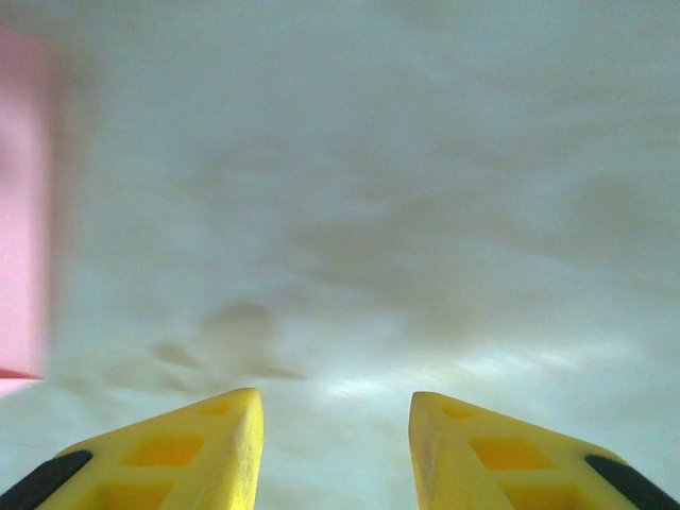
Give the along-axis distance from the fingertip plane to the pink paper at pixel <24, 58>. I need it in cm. Roughly 4.7 cm ahead of the tips.
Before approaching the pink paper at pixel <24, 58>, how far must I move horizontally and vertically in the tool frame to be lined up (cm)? Shift 7.9 cm to the left and 7.1 cm up.
